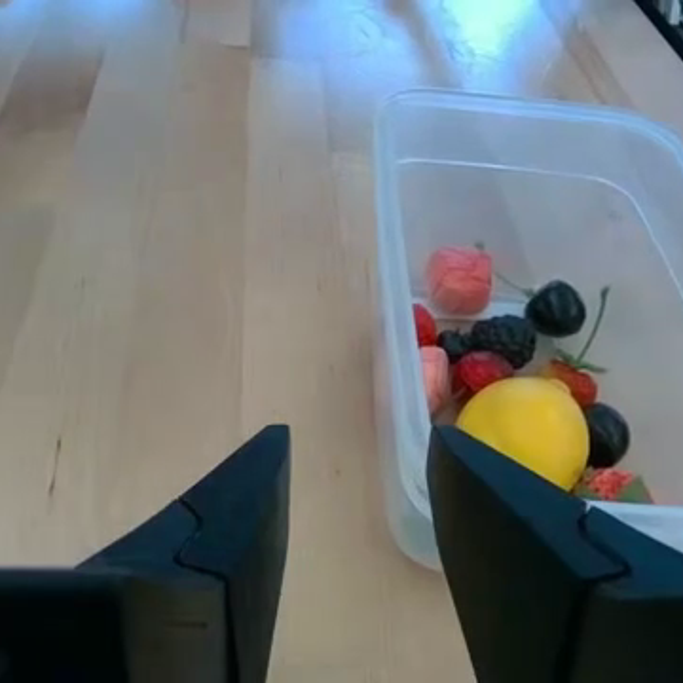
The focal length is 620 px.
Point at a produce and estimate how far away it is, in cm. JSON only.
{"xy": [458, 266], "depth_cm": 28.9}
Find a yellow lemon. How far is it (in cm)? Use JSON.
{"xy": [520, 416], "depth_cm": 22.6}
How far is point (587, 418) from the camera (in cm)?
24.8
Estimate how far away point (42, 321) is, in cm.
26.9
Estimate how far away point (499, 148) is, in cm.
26.2
